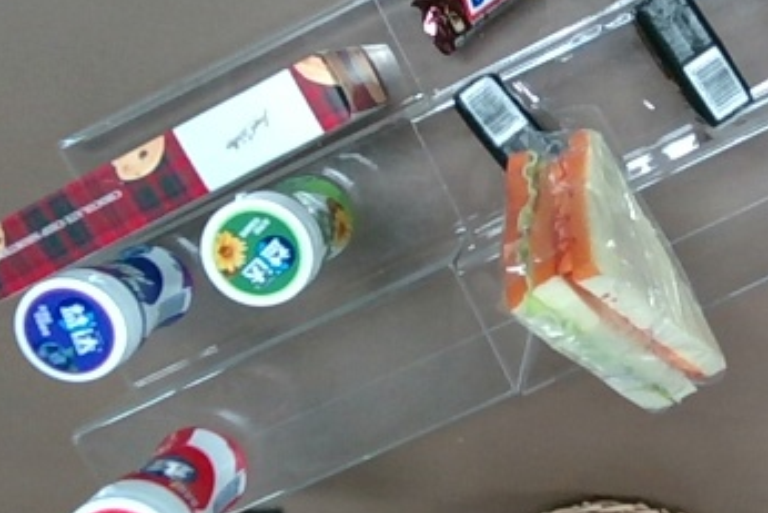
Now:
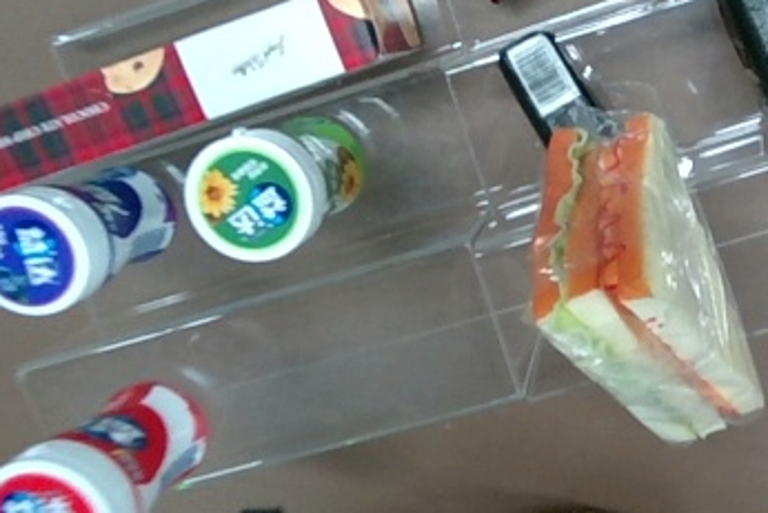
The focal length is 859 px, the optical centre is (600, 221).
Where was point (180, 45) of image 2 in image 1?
[178, 131]
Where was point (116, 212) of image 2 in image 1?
[142, 282]
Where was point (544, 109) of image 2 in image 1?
[499, 139]
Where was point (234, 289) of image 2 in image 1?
[253, 337]
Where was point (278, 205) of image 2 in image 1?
[283, 253]
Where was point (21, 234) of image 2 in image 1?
[64, 311]
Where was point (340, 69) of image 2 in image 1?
[319, 132]
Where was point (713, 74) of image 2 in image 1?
[649, 88]
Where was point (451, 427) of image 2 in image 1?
[464, 440]
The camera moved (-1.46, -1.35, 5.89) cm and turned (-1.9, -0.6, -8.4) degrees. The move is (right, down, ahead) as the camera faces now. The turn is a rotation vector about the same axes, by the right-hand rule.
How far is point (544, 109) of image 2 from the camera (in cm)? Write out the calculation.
In image 1: (499, 139)
Lens distortion: small
Without the rotation = (499, 139) rotated by (1.9, 0.6, 8.4) degrees = (523, 97)
Parallax in x = 523 − 544 = -21 px
Pixels from centre = 523 − 600 = -77 px
Depth = (focal length × move right − pixels from centre × move ahead) ÷ parallax = (859 × (-1.46) − (-77) × 5.89) ÷ (-21) = (-1254.14 − (-453.53)) ÷ (-21) = -800.61 ÷ (-21) = 38.1 cm
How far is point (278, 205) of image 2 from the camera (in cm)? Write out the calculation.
In image 1: (283, 253)
Lens distortion: small
Without the rotation = (283, 253) rotated by (1.9, 0.6, 8.4) degrees = (294, 179)
Parallax in y = 179 − 205 = -26 px
Pixels from centre = 179 − 221 = -42 px
Depth = (focal length × move down − pixels from centre × move ahead) ÷ parallax = (859 × (-1.35) − (-42) × 5.89) ÷ (-26) = (-1159.65 − (-247.38)) ÷ (-26) = -912.27 ÷ (-26) = 35.1 cm
